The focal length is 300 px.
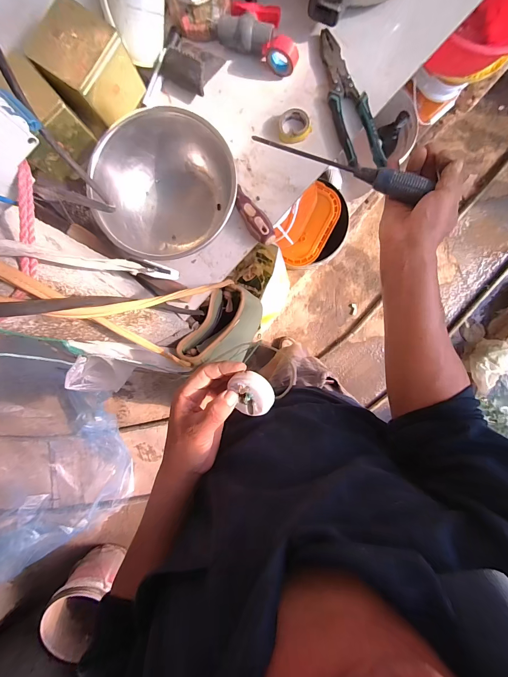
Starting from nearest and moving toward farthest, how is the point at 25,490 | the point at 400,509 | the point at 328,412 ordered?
the point at 400,509, the point at 328,412, the point at 25,490

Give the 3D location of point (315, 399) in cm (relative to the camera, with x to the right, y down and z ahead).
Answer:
(9.2, 9.1, 44.9)

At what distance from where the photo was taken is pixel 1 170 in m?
0.20

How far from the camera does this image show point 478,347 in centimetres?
140.6

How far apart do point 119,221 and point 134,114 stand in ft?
0.45

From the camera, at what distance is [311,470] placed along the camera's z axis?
318mm

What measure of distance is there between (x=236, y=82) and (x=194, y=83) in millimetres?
72

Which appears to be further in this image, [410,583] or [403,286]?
[403,286]

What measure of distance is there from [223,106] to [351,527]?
576 millimetres

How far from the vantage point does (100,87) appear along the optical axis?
38.2 centimetres

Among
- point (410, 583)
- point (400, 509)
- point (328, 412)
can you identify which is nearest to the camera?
point (410, 583)

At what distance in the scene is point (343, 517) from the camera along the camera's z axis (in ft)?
0.79

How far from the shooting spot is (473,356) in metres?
1.39

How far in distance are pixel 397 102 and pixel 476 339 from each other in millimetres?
1099

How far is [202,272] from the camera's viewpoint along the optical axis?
478 mm

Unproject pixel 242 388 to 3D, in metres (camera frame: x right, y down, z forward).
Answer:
(-0.013, 0.055, 0.332)

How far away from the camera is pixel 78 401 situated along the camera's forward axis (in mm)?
1277

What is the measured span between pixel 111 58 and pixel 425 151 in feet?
1.32

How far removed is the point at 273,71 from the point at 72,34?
272 mm

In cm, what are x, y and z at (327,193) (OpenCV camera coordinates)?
(20.8, -41.4, 86.1)

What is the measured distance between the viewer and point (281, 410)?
40.6 cm

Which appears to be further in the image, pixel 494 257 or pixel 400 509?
pixel 494 257

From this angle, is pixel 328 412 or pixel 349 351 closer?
pixel 328 412
